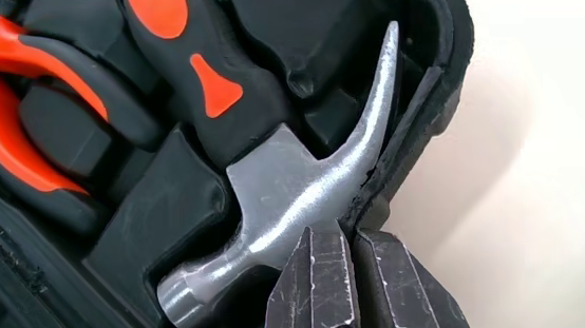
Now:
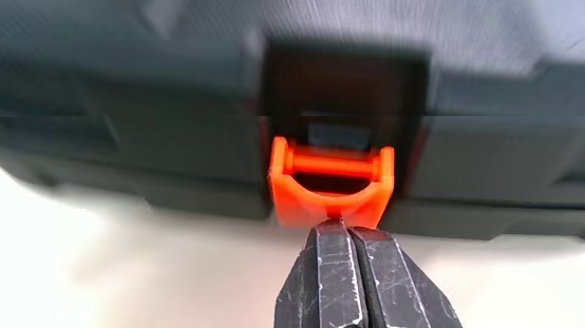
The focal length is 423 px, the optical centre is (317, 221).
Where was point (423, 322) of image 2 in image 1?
on the gripper
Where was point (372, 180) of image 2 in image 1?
moved
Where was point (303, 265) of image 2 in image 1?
on the gripper
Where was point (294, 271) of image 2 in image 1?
on the gripper
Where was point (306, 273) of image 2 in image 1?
on the gripper
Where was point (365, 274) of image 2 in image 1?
on the gripper
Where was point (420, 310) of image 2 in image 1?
on the gripper
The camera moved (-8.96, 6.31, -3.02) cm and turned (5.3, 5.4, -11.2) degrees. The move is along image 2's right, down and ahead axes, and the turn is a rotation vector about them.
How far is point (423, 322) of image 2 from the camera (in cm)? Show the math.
In image 1: it moves with the camera, so can't triangulate
Depth ≈ 6.3 cm
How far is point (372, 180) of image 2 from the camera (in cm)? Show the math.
In image 1: it moved, so can't triangulate
Depth ≈ 9.0 cm
